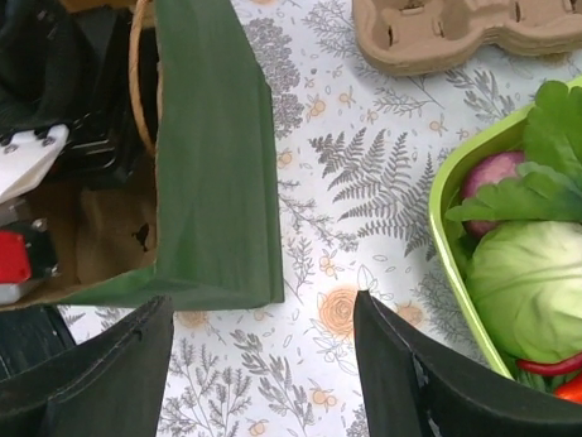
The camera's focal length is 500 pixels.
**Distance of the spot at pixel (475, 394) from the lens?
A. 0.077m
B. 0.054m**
A

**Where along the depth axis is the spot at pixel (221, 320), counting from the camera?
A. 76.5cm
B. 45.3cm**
B

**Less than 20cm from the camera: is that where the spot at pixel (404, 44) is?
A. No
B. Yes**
A

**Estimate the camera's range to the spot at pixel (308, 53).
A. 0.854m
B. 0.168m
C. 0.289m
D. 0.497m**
D

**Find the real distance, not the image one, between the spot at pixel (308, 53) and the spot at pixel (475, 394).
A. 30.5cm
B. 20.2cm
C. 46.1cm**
C

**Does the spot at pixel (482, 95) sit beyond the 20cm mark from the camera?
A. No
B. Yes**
B

